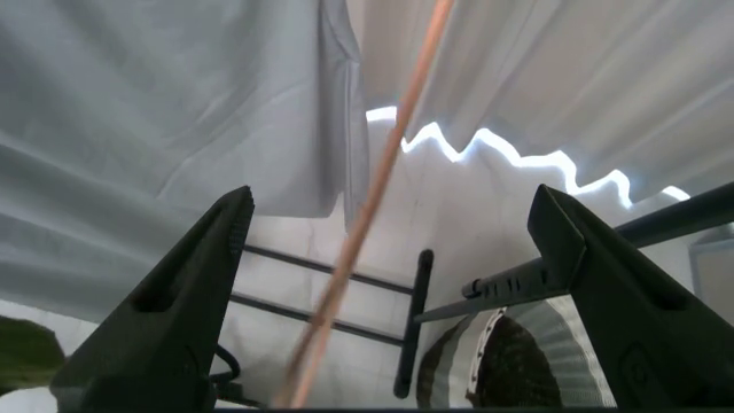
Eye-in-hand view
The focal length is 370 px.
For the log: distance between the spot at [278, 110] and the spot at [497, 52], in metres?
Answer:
~0.682 m
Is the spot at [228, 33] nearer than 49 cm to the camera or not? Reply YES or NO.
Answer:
YES
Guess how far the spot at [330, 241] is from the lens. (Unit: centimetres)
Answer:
~110.5 cm
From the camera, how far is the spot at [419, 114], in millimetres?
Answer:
~1119 mm
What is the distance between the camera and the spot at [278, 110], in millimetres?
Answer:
~373 mm
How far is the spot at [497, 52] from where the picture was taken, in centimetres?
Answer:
~86.0 cm
